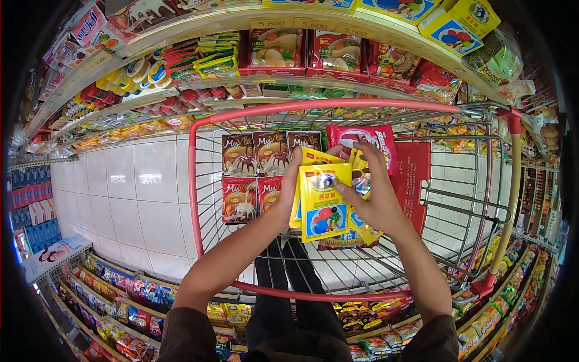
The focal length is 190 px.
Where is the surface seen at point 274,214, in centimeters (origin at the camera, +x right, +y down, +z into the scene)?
(-3.0, 6.3, 31.2)

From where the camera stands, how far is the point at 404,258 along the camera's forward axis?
0.257 m

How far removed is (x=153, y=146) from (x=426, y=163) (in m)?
1.419

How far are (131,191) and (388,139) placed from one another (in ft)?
5.446

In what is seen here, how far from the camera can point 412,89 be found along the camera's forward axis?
0.344 meters

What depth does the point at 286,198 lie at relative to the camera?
308 millimetres

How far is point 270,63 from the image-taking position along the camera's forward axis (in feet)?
1.102

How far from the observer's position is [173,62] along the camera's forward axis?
0.881ft

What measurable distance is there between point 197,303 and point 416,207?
1.694 ft

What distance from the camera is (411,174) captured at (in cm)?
40.5

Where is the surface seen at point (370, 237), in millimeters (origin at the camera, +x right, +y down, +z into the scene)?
(217, 166, 462)

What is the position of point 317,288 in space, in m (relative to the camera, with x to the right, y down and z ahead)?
(0.115, 0.498, 0.727)

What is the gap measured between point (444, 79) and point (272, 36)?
1.324 ft

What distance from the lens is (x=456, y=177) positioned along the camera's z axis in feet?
4.107

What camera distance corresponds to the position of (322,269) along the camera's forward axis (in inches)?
46.71

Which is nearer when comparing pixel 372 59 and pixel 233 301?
pixel 372 59

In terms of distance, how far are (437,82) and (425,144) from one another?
0.533 feet

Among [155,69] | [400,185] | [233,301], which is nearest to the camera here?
[155,69]

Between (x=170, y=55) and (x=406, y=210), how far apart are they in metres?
0.670

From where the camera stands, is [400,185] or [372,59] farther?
[400,185]

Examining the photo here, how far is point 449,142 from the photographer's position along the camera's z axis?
910mm

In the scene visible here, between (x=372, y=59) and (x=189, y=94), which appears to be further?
(x=189, y=94)

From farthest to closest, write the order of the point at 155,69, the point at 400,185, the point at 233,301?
the point at 233,301
the point at 400,185
the point at 155,69
